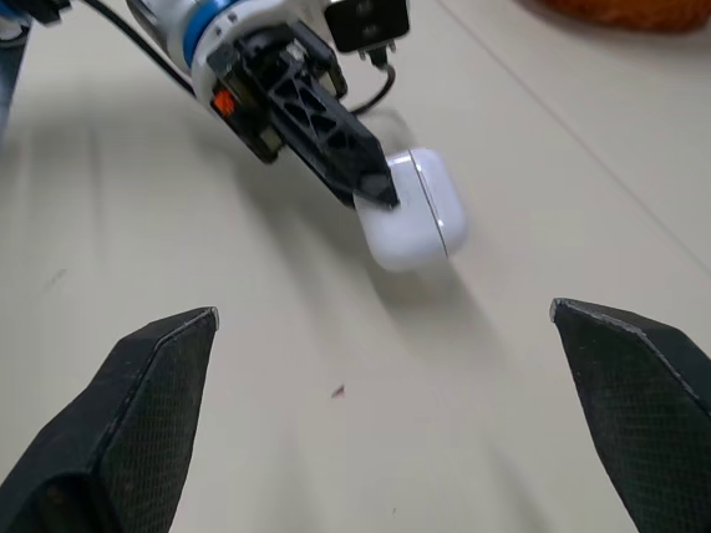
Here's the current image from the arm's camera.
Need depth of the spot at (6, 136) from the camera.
~32.4cm
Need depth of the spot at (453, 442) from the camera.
~21.0cm
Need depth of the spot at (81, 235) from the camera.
~27.3cm
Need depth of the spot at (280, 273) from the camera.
~26.3cm
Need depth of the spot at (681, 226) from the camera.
~32.1cm
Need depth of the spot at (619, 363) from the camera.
~8.0cm
